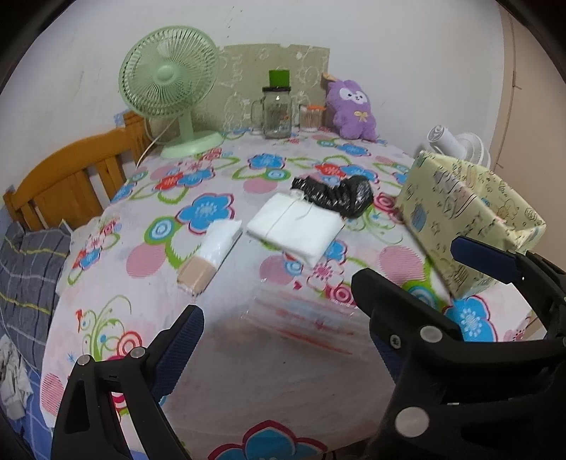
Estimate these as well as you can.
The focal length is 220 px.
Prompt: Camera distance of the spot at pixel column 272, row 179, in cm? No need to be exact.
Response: 34 centimeters.

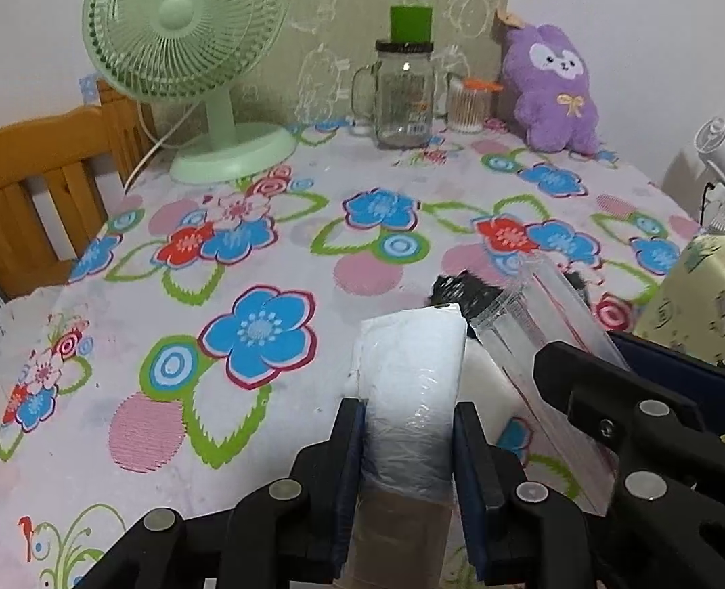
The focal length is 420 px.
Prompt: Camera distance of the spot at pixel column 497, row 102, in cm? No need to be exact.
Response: 61 centimeters.

